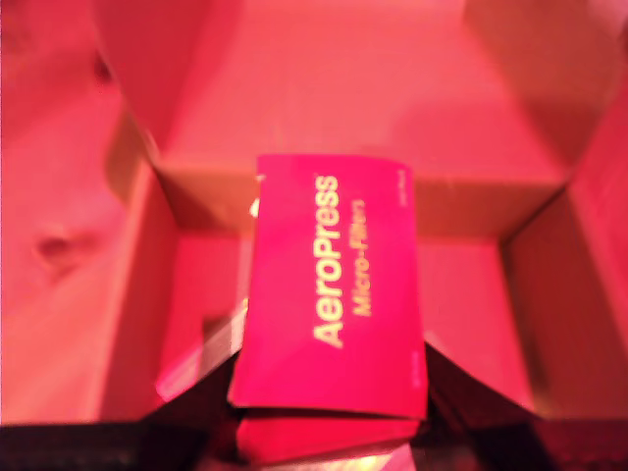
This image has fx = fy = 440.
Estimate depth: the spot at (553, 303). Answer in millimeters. 219
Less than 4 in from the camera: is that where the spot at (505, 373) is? No.
